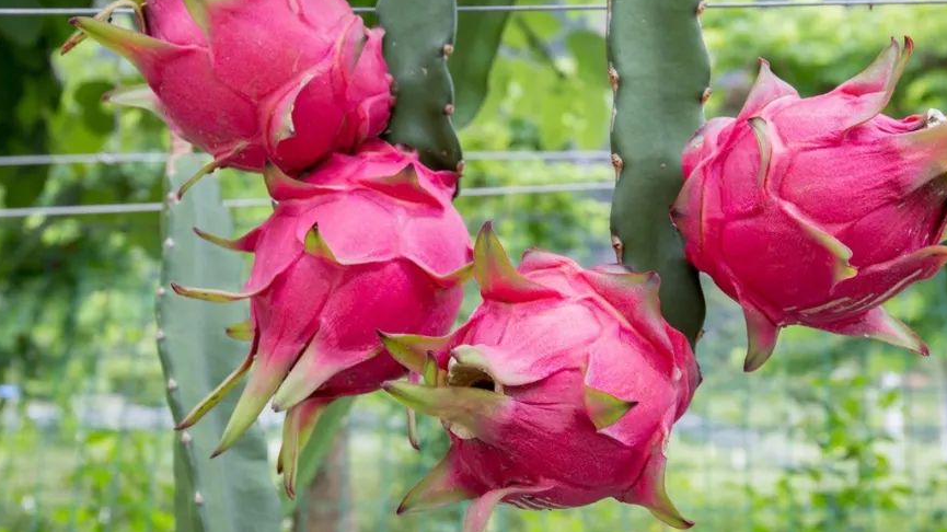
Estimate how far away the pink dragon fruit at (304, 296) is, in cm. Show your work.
Endpoints: (430, 169), (179, 429)
True span ≈ 14.2 cm
Apparent span = √((430 - 179)² + (429 - 169)²) = 361 px
Focal length ≈ 1220 px
Distance from the camera = focal length × true span / apparent span = 1220 × 14.2 / 361 = 48.0 cm
